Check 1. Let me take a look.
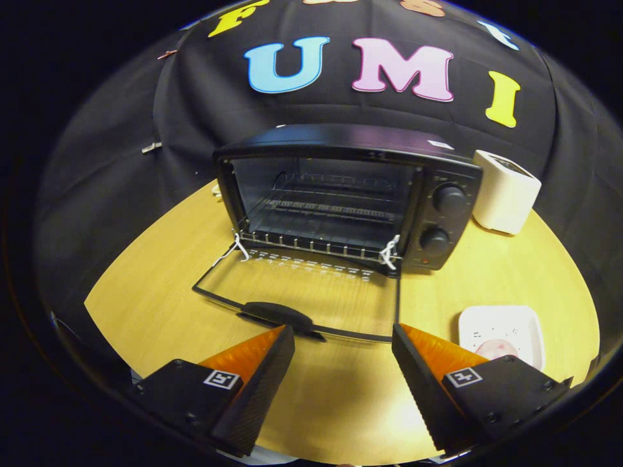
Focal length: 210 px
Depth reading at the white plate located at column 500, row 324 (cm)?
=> 17.7
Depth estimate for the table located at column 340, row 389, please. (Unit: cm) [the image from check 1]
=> 16.0
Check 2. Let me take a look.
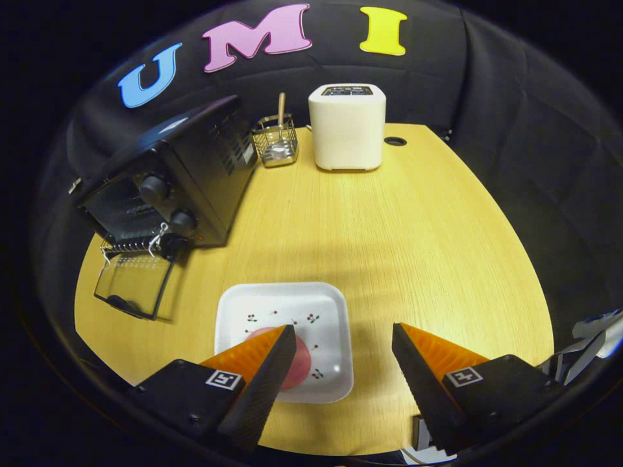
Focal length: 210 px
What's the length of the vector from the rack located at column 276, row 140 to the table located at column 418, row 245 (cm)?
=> 37.9
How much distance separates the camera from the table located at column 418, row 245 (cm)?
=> 25.8
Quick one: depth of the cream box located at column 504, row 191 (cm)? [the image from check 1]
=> 29.6
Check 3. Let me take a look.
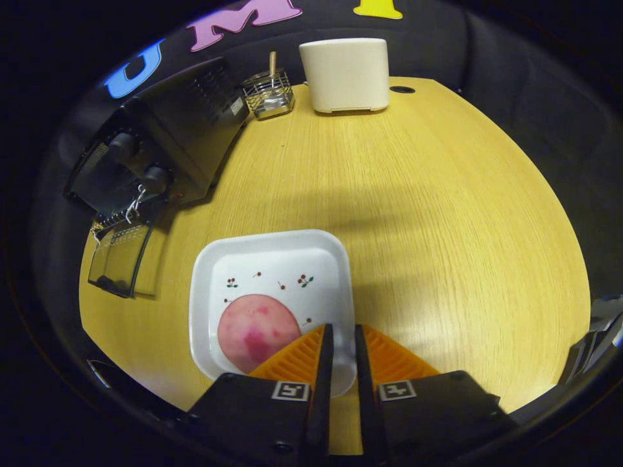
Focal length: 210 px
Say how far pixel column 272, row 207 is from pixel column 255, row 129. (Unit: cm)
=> 23.6
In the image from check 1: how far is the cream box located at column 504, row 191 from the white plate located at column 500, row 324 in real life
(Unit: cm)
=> 31.3
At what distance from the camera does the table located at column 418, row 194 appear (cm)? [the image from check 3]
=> 19.8
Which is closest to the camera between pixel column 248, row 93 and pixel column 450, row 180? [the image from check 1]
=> pixel column 450, row 180
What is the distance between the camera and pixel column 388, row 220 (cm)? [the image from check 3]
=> 19.0
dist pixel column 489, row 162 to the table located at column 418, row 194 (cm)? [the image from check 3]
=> 14.1
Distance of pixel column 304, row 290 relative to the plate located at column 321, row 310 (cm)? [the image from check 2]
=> 3.5
